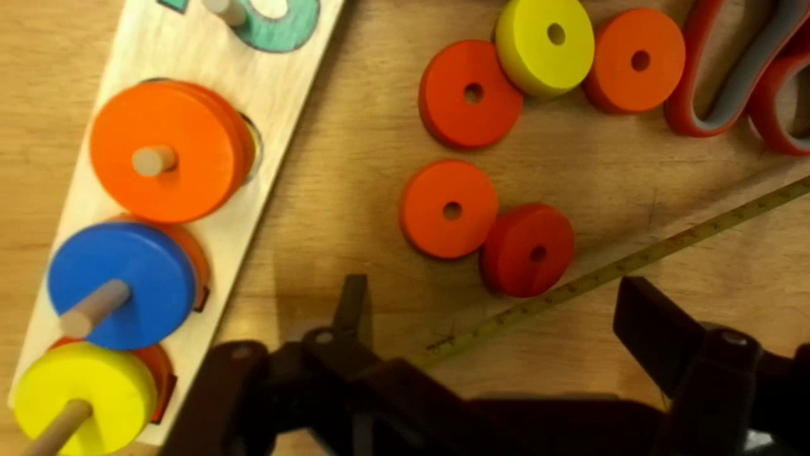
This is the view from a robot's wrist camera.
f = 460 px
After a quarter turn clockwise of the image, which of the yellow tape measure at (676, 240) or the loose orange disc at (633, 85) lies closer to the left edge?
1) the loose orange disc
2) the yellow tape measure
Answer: 2) the yellow tape measure
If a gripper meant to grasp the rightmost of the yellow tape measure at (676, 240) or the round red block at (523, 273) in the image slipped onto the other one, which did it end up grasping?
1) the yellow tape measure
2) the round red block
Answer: 2) the round red block
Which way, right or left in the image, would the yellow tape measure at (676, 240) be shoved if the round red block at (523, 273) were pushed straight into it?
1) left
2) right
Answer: 2) right
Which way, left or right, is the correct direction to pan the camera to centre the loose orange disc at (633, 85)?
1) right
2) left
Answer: 1) right
